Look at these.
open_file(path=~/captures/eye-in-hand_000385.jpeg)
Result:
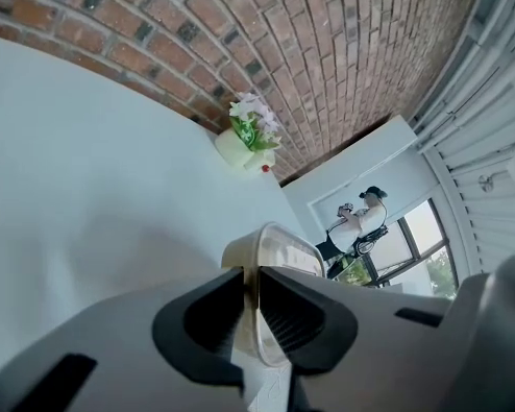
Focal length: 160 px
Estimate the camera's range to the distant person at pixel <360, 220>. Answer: 126.4 cm
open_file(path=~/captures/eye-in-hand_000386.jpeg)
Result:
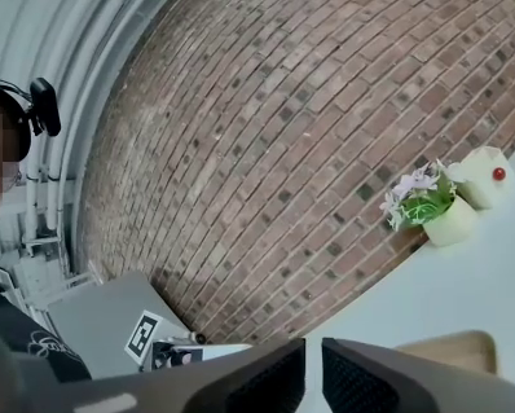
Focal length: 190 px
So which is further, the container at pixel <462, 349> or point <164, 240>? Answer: point <164, 240>
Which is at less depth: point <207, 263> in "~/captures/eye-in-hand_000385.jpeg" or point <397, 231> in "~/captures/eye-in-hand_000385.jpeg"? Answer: point <207, 263> in "~/captures/eye-in-hand_000385.jpeg"
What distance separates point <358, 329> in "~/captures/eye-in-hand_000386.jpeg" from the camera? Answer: 36.6 cm
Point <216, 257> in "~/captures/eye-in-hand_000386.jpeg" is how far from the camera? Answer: 76.4 cm
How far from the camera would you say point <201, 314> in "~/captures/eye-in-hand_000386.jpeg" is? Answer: 85.3 cm
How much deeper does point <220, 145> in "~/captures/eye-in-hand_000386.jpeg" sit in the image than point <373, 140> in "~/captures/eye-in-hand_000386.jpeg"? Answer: 23.6 cm
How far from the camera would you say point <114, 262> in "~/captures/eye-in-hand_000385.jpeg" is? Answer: 12.8 cm
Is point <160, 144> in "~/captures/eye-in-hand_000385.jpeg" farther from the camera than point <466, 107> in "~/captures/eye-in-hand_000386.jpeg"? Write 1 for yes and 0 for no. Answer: 0
